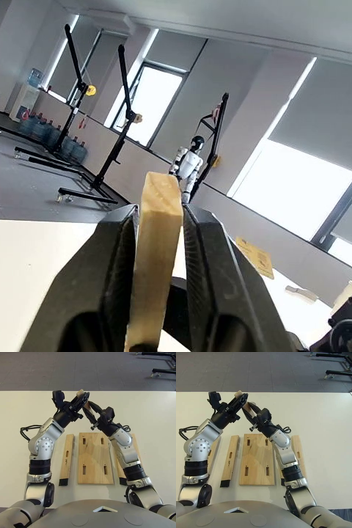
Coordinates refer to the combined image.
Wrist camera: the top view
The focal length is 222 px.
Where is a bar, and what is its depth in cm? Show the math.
Pixel: (157, 253)
Opposite edges: (134, 261), (173, 266)
Size in pixels = sqrt((173 - 134)**2 + (266 - 261)**2) = 39 px
Real size ~ 1.3 cm
Distance from the camera = focal length * real size / size in pixels = 222 * 1.3 / 39 = 7.4 cm
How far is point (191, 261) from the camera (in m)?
0.076
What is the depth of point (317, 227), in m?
2.315
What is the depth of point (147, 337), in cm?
8.7
